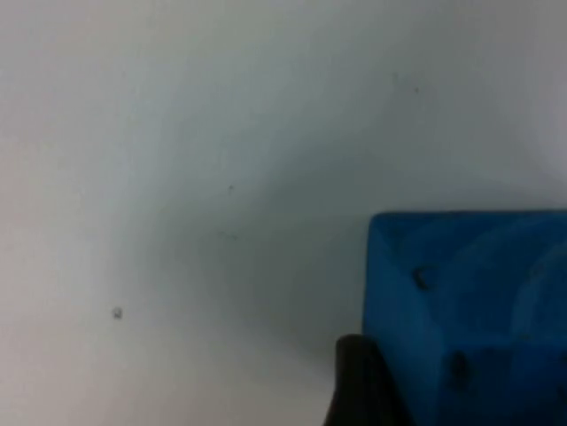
depth offset the spot at pixel (540, 160) relative to the block near (474, 311): 3 cm.
the white table near (177, 160) range from camera: 11 cm.
sensor-to-spot at pixel (398, 173) distance: 11 cm.
